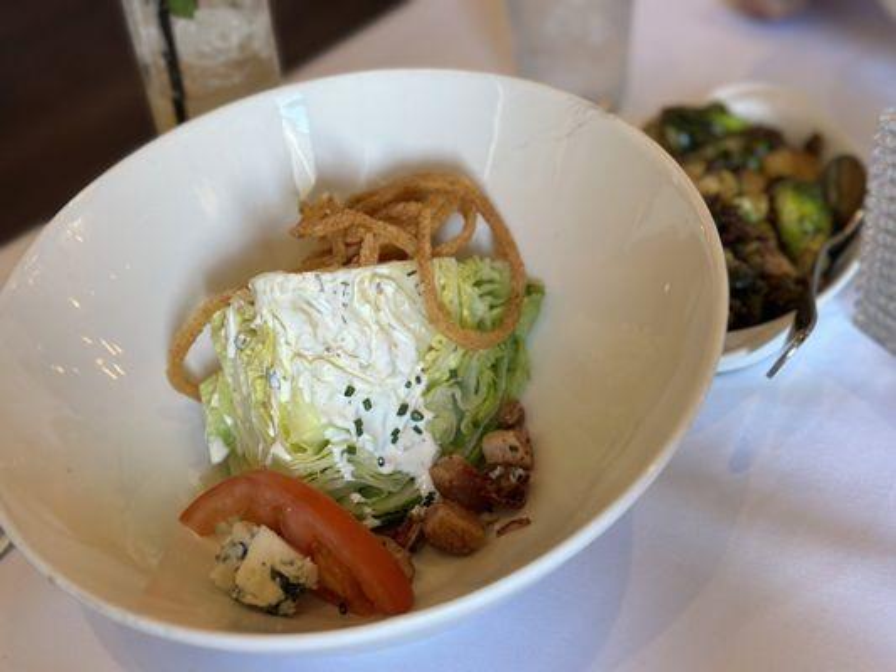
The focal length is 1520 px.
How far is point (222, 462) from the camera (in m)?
0.607
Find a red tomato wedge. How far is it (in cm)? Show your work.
Position in the image: (310, 536)
Endpoints: (217, 484), (412, 595)
Apparent size = sqrt((412 - 217)**2 + (595 - 484)**2) = 224 px
Actual size ~ 7.9 cm
Depth = focal length * actual size / apparent size = 1520 * 7.9 / 224 = 53.6 cm
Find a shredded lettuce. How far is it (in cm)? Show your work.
Position in the image: (305, 429)
Endpoints: (207, 439), (523, 348)
Apparent size = sqrt((523 - 207)**2 + (439 - 348)**2) = 329 px
Actual size ~ 12.8 cm
Depth = focal length * actual size / apparent size = 1520 * 12.8 / 329 = 59.1 cm
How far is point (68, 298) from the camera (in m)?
0.595
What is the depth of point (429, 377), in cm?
59.3
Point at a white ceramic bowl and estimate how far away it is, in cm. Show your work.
Position in the image: (795, 130)
Endpoints: (765, 358), (785, 89)
Apparent size = sqrt((785 - 765)**2 + (358 - 89)**2) = 270 px
Actual size ~ 12.7 cm
Depth = focal length * actual size / apparent size = 1520 * 12.7 / 270 = 71.5 cm
